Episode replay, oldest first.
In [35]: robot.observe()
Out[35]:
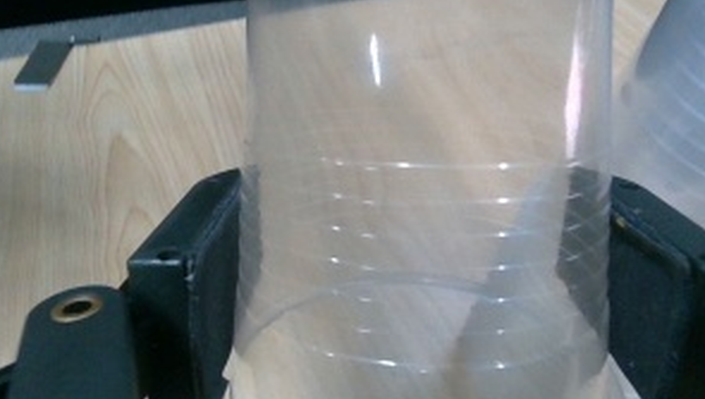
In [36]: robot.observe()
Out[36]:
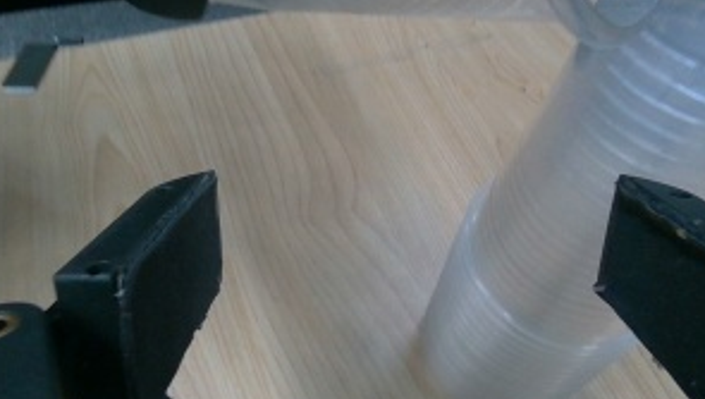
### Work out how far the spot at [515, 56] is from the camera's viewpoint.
Close to 38.8 centimeters.

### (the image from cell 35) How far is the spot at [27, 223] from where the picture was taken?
25.5 centimeters, roughly.

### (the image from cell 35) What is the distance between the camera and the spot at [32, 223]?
Roughly 25.5 centimeters.

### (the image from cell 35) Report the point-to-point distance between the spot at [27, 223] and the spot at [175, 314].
approx 23.6 centimeters

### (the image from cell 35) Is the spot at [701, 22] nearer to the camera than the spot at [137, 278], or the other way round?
The spot at [137, 278].

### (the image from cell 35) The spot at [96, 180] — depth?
Depth: 27.4 centimeters.

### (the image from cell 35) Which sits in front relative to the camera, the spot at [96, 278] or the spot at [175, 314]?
The spot at [175, 314].

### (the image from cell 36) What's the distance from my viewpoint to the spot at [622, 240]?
About 9.0 centimeters.

